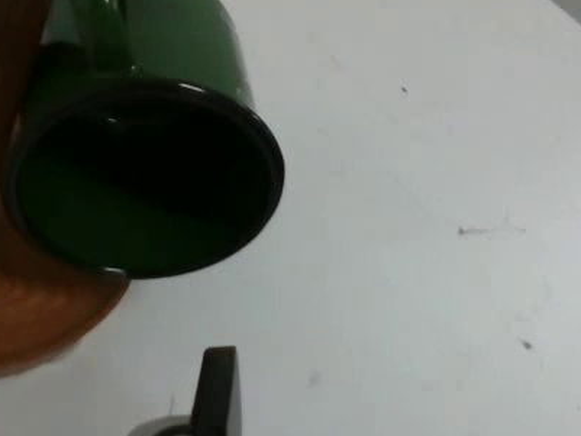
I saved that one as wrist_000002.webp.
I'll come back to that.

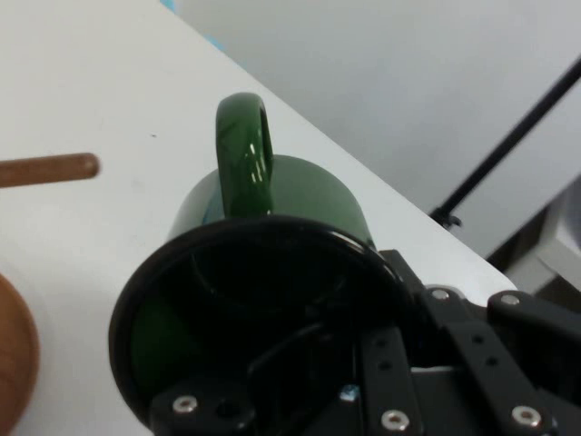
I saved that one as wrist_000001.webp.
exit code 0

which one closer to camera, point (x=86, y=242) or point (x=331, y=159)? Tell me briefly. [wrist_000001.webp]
It looks like point (x=86, y=242) is nearer.
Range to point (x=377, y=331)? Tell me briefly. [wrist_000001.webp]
5.1 inches or so.
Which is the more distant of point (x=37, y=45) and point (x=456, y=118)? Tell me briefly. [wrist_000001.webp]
Point (x=456, y=118) is further away.
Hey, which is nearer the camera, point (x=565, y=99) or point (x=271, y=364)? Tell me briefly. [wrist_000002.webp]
Pretty sure it's point (x=271, y=364).
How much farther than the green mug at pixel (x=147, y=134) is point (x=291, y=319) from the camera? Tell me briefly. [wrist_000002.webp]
It's 2.4 inches deeper.
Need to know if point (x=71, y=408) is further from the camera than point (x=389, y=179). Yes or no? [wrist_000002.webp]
no
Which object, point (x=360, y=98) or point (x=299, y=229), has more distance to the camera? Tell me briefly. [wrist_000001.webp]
Point (x=360, y=98) is deeper.
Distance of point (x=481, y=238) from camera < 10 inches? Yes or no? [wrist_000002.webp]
no
